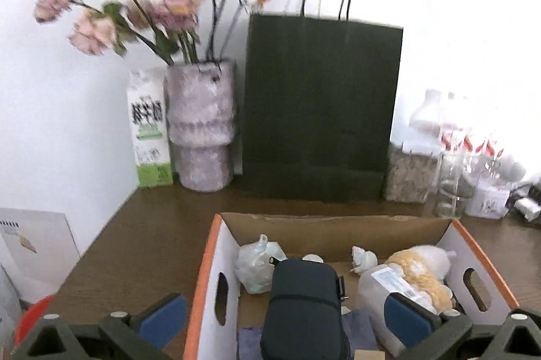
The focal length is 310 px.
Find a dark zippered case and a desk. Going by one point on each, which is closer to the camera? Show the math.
Dark zippered case: at (305, 321), depth ≈ 26.3 cm
Desk: at (142, 240), depth ≈ 44.5 cm
Compare the depths: 26.3 < 44.5
Closer: dark zippered case
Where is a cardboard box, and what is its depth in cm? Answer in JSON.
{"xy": [478, 261], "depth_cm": 33.6}
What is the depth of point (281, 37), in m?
0.438
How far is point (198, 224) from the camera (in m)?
0.489
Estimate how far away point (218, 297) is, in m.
0.300
